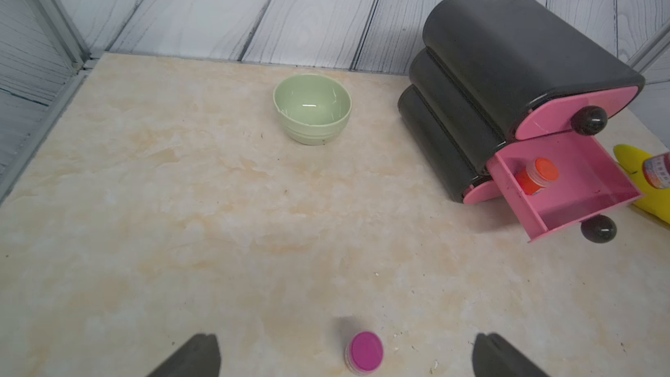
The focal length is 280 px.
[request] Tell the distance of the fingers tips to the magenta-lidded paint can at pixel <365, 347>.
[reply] I'd put it at 18.1 cm.
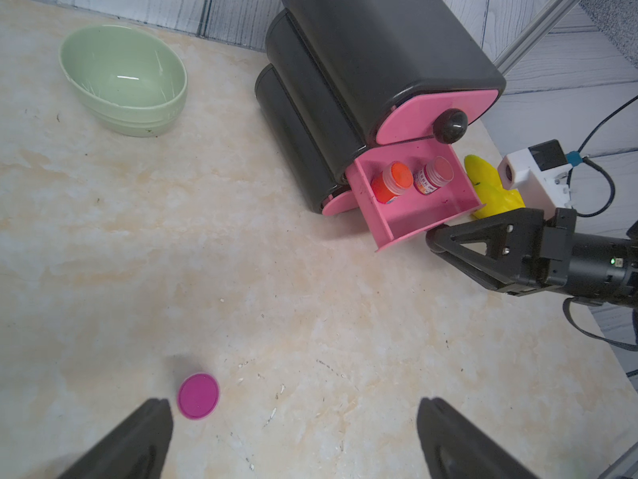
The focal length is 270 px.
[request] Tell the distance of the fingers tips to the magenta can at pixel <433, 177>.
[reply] I'd put it at 30.2 cm.
